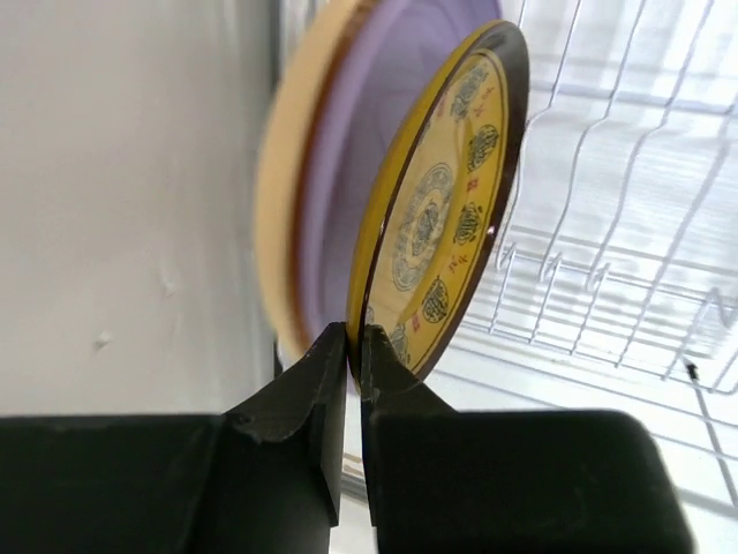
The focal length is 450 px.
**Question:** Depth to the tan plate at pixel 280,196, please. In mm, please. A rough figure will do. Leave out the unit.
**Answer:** 144

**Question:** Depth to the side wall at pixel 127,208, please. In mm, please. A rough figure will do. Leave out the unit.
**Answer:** 270

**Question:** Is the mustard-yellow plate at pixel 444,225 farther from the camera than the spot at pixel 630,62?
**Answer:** No.

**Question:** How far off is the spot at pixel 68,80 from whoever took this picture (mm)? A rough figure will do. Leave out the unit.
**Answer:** 218

